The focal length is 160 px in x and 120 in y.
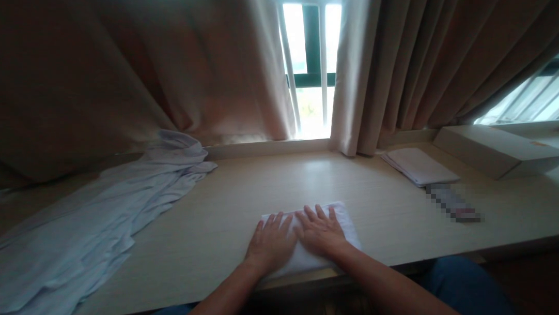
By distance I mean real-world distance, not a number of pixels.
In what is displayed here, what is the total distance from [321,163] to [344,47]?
1.888 ft

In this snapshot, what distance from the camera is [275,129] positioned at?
0.75 m

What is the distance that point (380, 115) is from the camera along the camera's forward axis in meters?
0.54

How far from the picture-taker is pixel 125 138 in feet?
3.07

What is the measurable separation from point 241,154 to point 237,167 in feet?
0.28

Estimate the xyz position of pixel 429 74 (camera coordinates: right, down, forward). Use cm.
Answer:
(54.9, -41.5, 48.2)

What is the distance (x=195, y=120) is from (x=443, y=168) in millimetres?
1023

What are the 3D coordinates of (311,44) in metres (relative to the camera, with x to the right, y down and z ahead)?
(0.115, -0.554, 0.581)

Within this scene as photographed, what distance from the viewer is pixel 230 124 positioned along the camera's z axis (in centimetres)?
79.4

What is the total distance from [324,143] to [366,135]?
225 millimetres

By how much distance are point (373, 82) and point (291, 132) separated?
1.429 feet

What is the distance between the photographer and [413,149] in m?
0.61

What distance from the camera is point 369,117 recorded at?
543 mm

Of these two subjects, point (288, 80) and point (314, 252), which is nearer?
point (314, 252)

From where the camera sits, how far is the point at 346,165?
69.6cm

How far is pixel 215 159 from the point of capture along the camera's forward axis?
871 mm

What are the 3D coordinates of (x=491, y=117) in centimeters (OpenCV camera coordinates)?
(202.0, -52.4, 110.5)

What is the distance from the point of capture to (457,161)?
58.4cm

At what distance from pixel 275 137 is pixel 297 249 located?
1.892 ft
